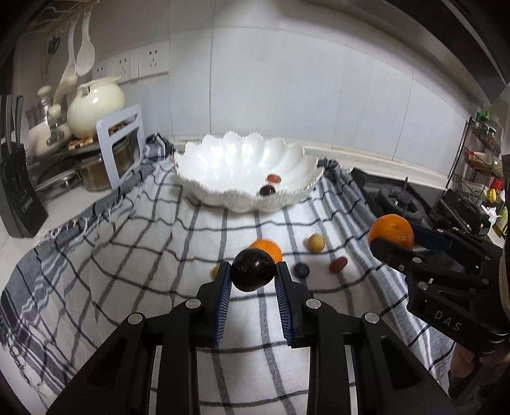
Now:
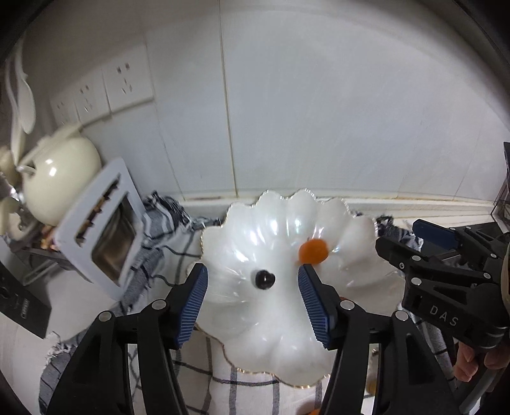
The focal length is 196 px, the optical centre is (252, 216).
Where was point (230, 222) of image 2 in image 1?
[204, 143]
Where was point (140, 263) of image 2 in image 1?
[138, 169]
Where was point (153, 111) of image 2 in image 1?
[166, 80]
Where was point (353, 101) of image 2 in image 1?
[286, 77]
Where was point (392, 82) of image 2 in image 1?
[313, 64]
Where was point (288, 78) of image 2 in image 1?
[246, 64]
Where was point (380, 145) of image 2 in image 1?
[308, 105]
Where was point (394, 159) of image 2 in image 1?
[322, 116]
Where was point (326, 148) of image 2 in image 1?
[269, 106]
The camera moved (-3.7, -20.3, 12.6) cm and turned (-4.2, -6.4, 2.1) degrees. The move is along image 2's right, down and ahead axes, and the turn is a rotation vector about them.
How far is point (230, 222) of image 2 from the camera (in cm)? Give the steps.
In image 1: (204, 143)
Lens distortion: too large to triangulate
Depth by eye ≈ 29.1 cm
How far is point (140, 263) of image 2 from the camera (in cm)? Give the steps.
In image 1: (138, 169)
Lens distortion: too large to triangulate
Depth by eye ≈ 27.6 cm
